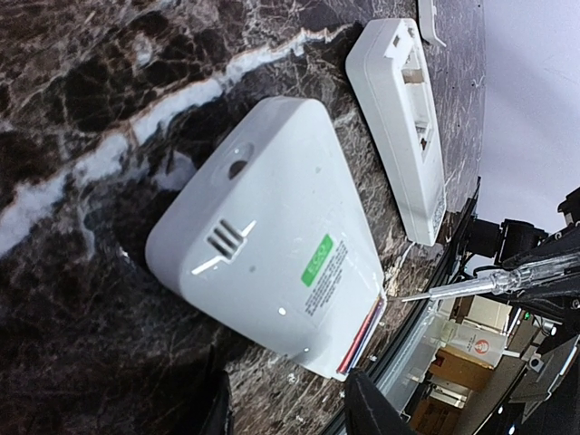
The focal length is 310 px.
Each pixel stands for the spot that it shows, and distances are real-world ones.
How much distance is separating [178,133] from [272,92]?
0.03m

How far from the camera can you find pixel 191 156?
67 millimetres

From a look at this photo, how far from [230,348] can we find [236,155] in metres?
0.06

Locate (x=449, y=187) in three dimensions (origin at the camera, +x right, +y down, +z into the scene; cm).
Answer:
(18.3, -3.4, 30.5)

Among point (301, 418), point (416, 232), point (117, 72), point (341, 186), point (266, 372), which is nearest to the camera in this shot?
point (117, 72)

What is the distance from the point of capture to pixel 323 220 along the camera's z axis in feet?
0.27

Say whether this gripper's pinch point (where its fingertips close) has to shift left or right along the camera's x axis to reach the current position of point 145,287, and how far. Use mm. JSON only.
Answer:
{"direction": "left", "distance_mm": 34}

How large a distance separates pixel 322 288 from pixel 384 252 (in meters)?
0.10

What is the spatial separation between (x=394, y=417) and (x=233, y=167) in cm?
7.0

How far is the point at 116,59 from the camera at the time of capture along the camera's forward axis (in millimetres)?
48

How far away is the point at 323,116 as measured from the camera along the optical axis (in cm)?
7.1

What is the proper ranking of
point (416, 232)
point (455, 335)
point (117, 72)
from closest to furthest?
point (117, 72)
point (416, 232)
point (455, 335)

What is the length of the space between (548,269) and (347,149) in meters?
0.12

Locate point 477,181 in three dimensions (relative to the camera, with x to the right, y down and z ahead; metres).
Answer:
(0.409, -0.078, 0.562)

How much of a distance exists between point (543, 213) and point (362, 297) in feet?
2.36

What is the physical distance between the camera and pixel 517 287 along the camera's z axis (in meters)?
0.12

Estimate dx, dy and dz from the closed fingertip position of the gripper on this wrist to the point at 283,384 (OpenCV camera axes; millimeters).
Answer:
(-2, 20, 33)

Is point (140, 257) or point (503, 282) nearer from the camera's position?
point (140, 257)

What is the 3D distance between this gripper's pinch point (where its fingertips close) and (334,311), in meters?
0.03

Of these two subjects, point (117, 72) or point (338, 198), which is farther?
point (338, 198)

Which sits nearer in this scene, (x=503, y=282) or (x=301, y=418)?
(x=503, y=282)

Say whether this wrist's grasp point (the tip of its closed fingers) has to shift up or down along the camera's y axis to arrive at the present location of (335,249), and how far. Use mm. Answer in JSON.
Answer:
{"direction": "up", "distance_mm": 45}

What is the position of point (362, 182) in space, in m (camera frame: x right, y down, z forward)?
(0.036, -0.016, 0.134)

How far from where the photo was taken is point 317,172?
0.241 feet

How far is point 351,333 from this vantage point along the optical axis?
124mm

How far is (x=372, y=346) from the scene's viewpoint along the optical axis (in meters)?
0.22

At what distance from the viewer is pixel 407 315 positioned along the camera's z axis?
0.29 metres
